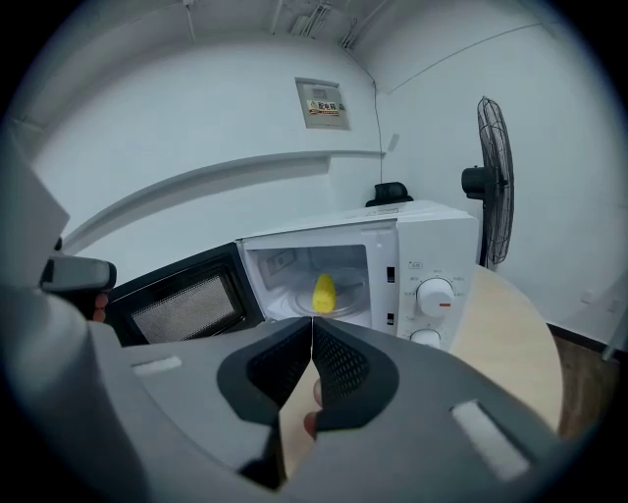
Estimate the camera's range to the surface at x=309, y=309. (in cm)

34.8 centimeters

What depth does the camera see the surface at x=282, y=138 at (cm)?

93.0 centimeters

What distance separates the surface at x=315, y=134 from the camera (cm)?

100.9 centimeters

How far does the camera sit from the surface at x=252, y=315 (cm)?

36.2 centimeters

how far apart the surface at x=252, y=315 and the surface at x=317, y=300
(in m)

0.198 meters

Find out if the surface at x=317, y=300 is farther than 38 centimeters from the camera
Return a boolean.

false

